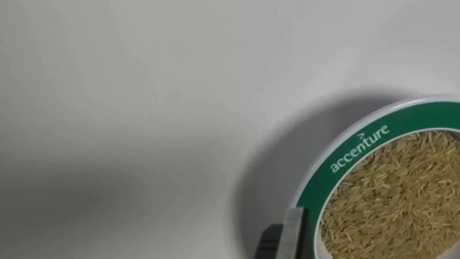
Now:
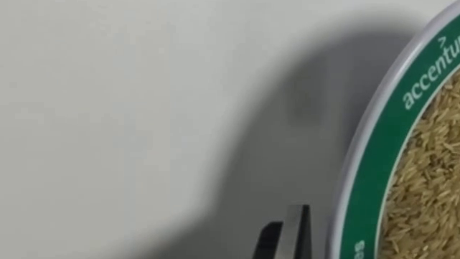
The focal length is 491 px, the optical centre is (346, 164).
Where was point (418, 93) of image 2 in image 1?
[343, 163]
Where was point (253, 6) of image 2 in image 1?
[268, 93]
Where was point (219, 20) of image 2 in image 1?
[246, 102]
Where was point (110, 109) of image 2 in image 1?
[185, 148]
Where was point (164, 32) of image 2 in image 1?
[214, 110]
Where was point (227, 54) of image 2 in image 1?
[251, 119]
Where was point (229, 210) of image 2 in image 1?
[252, 198]
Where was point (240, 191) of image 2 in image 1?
[260, 189]
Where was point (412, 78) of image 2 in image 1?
[337, 156]
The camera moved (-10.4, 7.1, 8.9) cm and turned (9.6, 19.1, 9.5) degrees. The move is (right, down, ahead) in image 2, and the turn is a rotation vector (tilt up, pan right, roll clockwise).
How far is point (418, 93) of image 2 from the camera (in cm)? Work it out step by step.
Match in image 1: (343, 163)
Lens distortion: small
Corrected for the turn = (343, 163) rotated by (-9.6, -19.1, -9.5) degrees = (179, 264)
Shift in x = 179 - 418 = -239 px
Pixels from centre = 179 - 346 = -167 px
Depth = (focal length * move right - pixels from centre * move ahead) / shift = (491 * (-10.4) - (-167) * 8.9) / (-239) = (-5106.4 - (-1486.3)) / (-239) = -3620.1 / (-239) = 15.1 cm
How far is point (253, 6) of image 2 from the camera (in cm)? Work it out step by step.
Match in image 1: (268, 93)
Lens distortion: small
Corrected for the turn = (268, 93) rotated by (-9.6, -19.1, -9.5) degrees = (80, 203)
Shift in y = 203 - 6 = 197 px
Pixels from centre = 203 - 164 = 39 px
Depth = (focal length * move down - pixels from centre * move ahead) / shift = (491 * 7.1 - 39 * 8.9) / 197 = (3486.1 - 347.1) / 197 = 3139 / 197 = 15.9 cm
